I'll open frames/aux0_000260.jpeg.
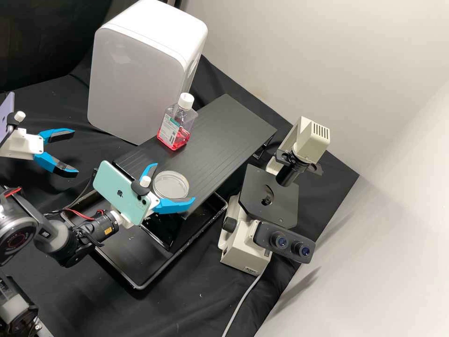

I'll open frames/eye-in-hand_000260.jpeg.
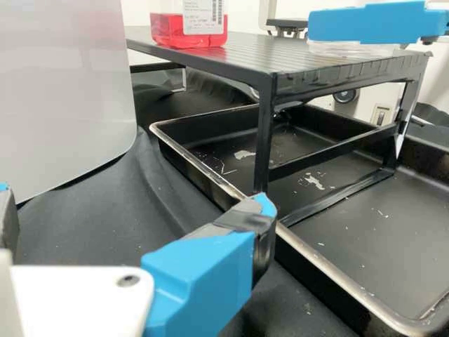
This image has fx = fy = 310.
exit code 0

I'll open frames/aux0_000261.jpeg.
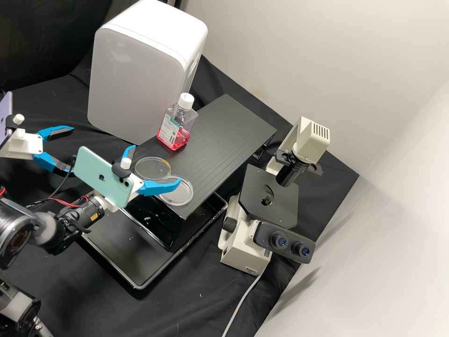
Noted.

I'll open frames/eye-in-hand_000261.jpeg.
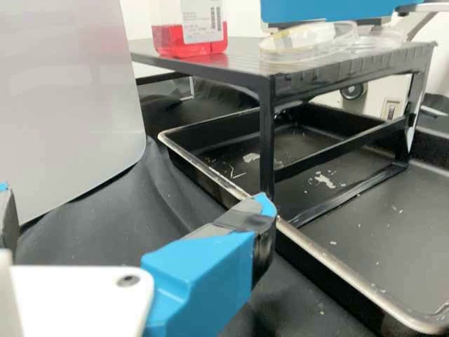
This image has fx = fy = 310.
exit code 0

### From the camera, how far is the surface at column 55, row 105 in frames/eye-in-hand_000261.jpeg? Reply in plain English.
The surface at column 55, row 105 in frames/eye-in-hand_000261.jpeg appears at a camera distance of 34.3 centimetres.

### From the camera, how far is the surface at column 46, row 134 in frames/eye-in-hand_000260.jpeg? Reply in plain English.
The surface at column 46, row 134 in frames/eye-in-hand_000260.jpeg lies at roughly 34.3 centimetres from the camera.

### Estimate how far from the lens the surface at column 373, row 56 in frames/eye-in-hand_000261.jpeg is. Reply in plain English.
The range from the camera to the surface at column 373, row 56 in frames/eye-in-hand_000261.jpeg is 28.2 centimetres.

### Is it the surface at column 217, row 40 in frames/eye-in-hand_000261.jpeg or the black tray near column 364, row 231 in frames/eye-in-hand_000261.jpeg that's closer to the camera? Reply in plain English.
Looking at the surface at column 217, row 40 in frames/eye-in-hand_000261.jpeg and the black tray near column 364, row 231 in frames/eye-in-hand_000261.jpeg, the camera sits closer to the black tray near column 364, row 231 in frames/eye-in-hand_000261.jpeg.

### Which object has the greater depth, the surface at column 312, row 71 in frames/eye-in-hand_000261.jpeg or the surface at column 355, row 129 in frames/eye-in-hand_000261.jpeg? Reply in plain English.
Of the surface at column 312, row 71 in frames/eye-in-hand_000261.jpeg and the surface at column 355, row 129 in frames/eye-in-hand_000261.jpeg, the more distant from the viewpoint is the surface at column 355, row 129 in frames/eye-in-hand_000261.jpeg.

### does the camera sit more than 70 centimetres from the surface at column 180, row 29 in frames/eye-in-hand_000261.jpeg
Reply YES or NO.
NO

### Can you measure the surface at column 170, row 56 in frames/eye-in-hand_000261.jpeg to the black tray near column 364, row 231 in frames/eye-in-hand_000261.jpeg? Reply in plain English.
The estimated distance from the black tray near column 364, row 231 in frames/eye-in-hand_000261.jpeg to the surface at column 170, row 56 in frames/eye-in-hand_000261.jpeg is 28.6 centimetres.

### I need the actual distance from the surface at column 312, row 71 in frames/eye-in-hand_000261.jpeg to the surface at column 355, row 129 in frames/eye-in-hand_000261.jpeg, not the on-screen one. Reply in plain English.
Measured in 3D, the distance from the surface at column 312, row 71 in frames/eye-in-hand_000261.jpeg to the surface at column 355, row 129 in frames/eye-in-hand_000261.jpeg is 26.4 centimetres.

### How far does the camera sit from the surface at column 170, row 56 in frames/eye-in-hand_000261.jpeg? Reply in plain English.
The estimated depth of the surface at column 170, row 56 in frames/eye-in-hand_000261.jpeg from the camera is 37.6 centimetres.

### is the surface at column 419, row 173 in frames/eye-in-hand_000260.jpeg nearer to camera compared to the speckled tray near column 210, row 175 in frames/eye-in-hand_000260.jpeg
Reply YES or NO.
NO

